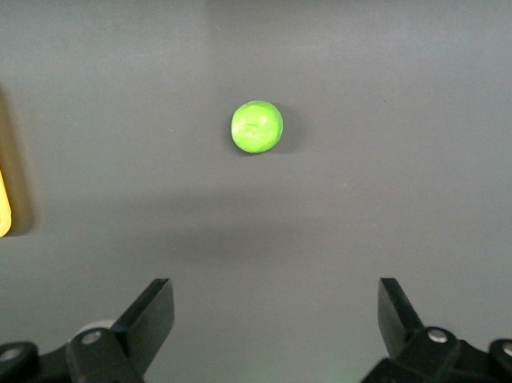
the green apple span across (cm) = 7.5
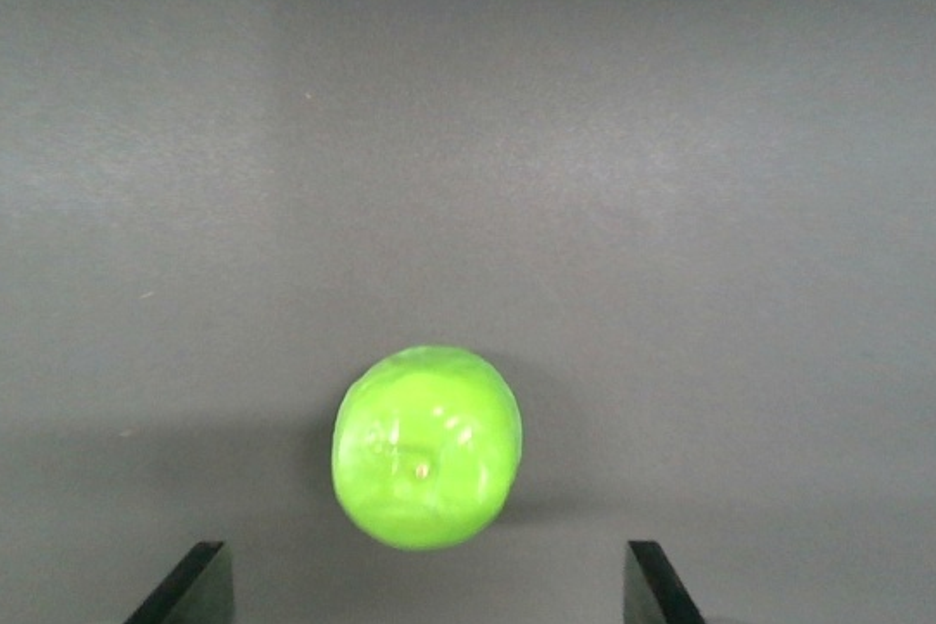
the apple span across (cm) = 6.8
